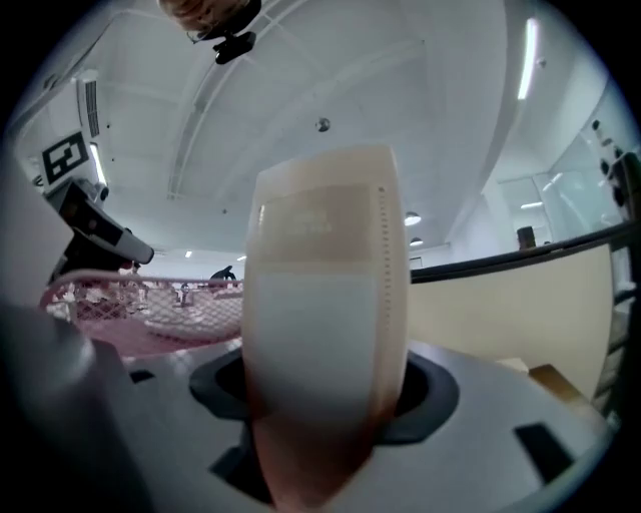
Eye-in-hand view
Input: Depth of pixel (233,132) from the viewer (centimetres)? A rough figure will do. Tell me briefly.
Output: The z-distance from the camera to pixel (233,132) is 196 centimetres.
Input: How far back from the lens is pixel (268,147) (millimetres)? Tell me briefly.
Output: The camera sees pixel (268,147) at a depth of 2452 millimetres.
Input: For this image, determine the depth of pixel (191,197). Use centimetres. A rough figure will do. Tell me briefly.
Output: In this image, the depth of pixel (191,197) is roughly 324 centimetres.
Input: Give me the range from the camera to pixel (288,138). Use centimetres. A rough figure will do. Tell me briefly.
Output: The camera sees pixel (288,138) at a depth of 232 centimetres.
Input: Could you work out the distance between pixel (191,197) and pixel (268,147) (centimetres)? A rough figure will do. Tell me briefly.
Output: Pixel (191,197) and pixel (268,147) are 270 centimetres apart.
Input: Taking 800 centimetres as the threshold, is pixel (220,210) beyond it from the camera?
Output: No.
